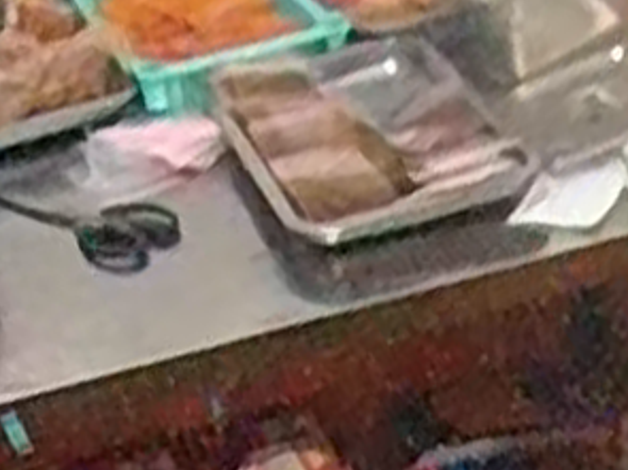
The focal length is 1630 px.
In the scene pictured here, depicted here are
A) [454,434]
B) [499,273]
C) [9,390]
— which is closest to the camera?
[9,390]

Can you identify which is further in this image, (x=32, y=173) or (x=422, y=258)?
(x=32, y=173)

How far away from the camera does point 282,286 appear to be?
119.8 cm

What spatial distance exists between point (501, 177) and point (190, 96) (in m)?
0.307

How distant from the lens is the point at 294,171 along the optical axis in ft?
3.935

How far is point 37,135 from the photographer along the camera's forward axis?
4.606 feet

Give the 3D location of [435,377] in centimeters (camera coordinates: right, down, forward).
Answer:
(11.6, 13.7, 156.3)

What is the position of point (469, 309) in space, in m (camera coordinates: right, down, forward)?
(0.120, 0.058, 1.266)

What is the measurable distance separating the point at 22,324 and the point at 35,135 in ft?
0.892

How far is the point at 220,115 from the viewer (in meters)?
1.284

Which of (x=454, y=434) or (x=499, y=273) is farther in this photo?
(x=454, y=434)

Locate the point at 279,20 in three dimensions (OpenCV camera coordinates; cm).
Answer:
(-2.9, -18.1, 137.2)

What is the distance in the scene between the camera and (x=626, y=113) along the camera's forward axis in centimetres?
127.7

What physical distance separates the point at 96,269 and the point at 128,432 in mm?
529

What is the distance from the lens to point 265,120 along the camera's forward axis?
1274 mm

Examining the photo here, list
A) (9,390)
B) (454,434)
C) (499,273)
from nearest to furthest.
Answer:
(9,390) → (499,273) → (454,434)

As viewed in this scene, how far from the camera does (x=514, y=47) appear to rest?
1.299 m

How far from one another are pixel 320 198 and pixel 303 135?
0.343 feet

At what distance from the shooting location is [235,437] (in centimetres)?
174.1

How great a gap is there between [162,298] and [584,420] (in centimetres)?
57.4

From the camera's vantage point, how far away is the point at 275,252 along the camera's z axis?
1.209m

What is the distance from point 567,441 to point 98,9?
62.9cm

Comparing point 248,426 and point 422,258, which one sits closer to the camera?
point 422,258
